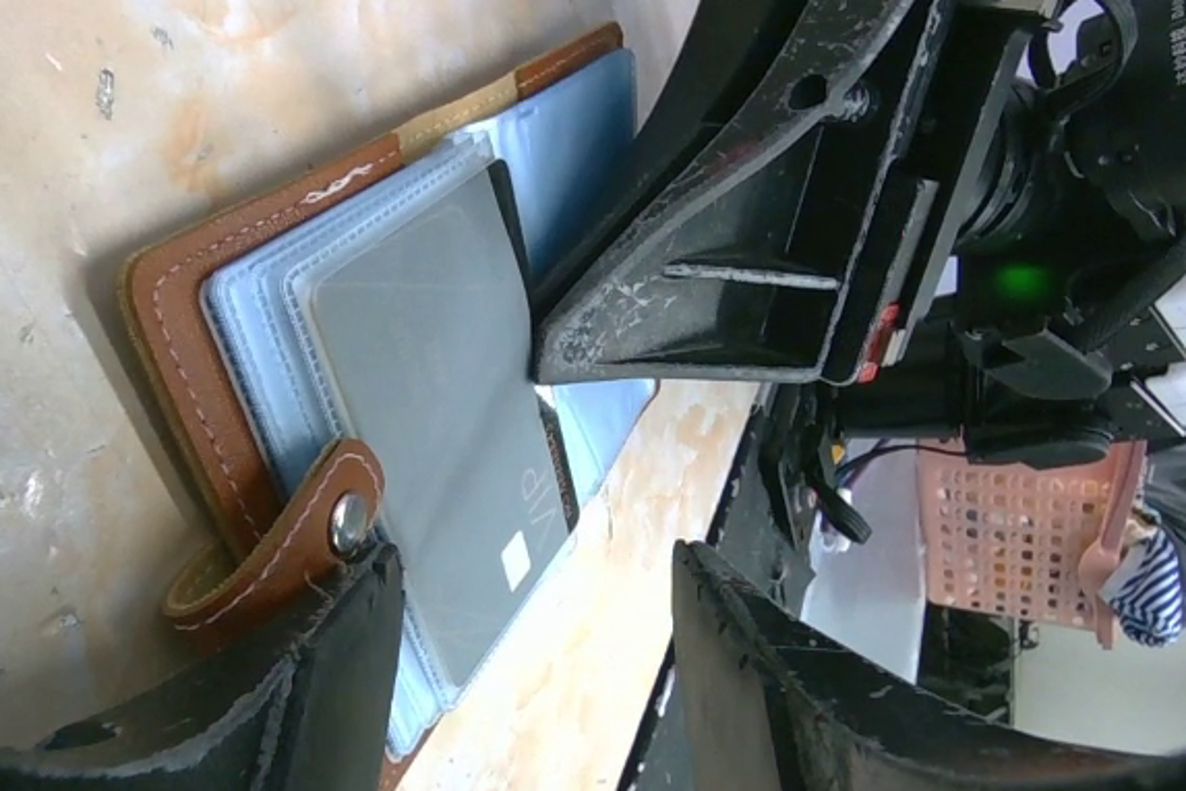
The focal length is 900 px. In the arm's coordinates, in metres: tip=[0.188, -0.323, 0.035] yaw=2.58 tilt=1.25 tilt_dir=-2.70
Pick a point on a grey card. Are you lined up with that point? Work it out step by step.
Grey card: pixel (435, 392)
Spot straight below the gripper: (437, 556)
Offset right in the image ≈ -0.004 m
Offset up in the image ≈ 0.029 m
Image right, in the arm's axes = (cos(yaw), sin(yaw)) = (cos(2.58), sin(2.58)) = (-0.846, 0.533)
Image up, in the arm's axes = (-sin(yaw), cos(yaw)) = (-0.533, -0.846)
Move = offset right × image right + offset up × image up = -0.004 × (-0.846, 0.533) + 0.029 × (-0.533, -0.846) = (-0.012, -0.027) m
Target = tip + move = (0.188, -0.323) + (-0.012, -0.027) = (0.176, -0.350) m
Distance to move = √((-0.012)² + (-0.027)²) = 0.030 m
Lined up (within 0.02 m)? 0.030 ≥ 0.02, so no
